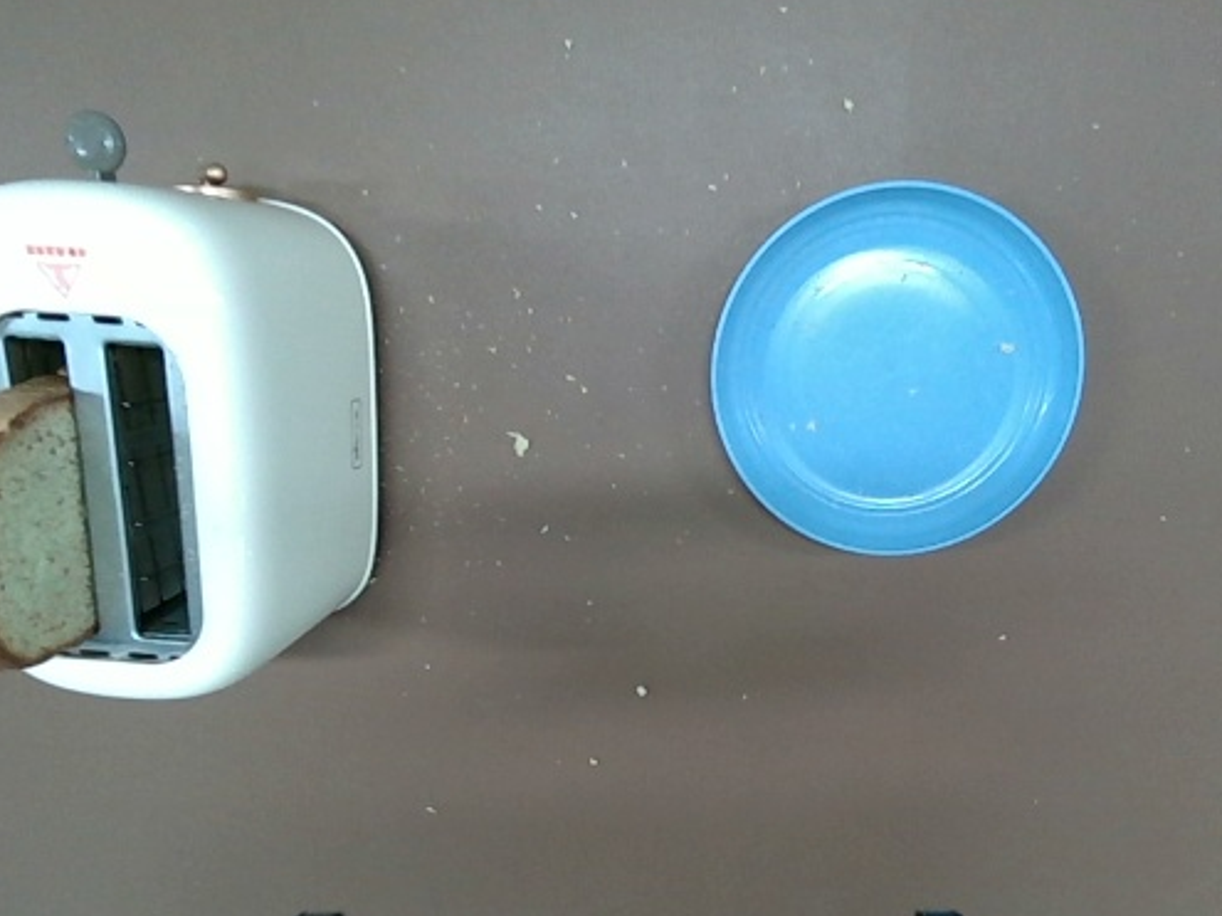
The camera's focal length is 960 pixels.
[request] Would the blue plate near 897,344 survive a crop that discards the right half of the image?
[reply] No.
[request] Which half, bottom or top, does the toaster near 201,312 occupy after the frame is given a three-quarter turn anticlockwise?
[reply] Top.
